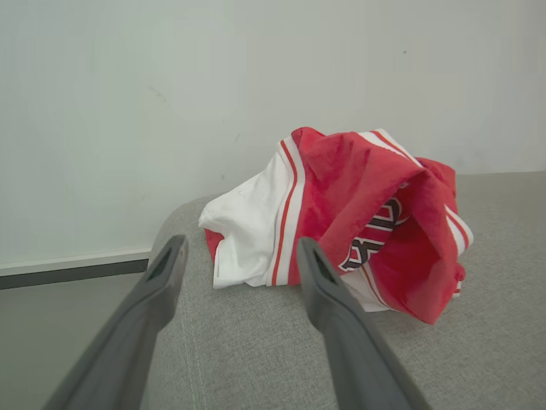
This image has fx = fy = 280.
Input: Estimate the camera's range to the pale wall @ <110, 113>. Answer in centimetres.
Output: Approximately 49.7 centimetres
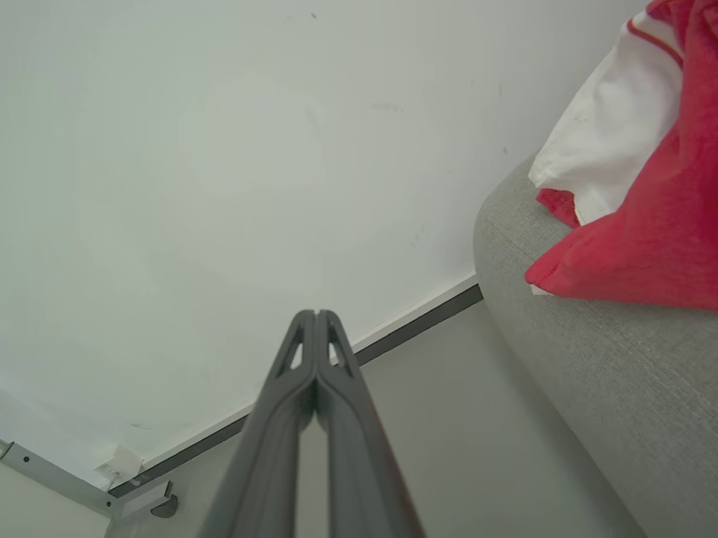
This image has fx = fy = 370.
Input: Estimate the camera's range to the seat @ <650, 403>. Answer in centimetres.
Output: Approximately 21.2 centimetres
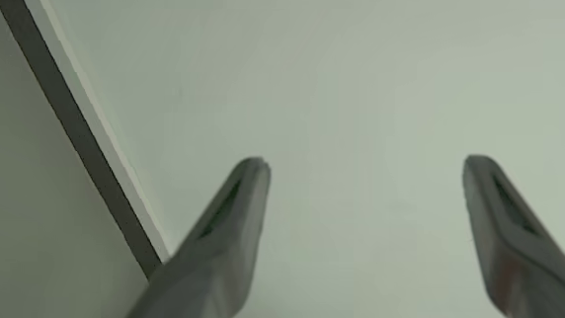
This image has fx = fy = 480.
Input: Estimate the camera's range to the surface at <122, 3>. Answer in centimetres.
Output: Approximately 65.6 centimetres
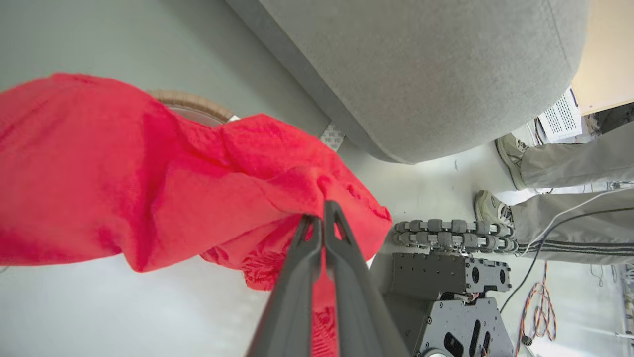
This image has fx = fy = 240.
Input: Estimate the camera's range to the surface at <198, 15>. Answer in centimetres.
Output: Approximately 32.2 centimetres
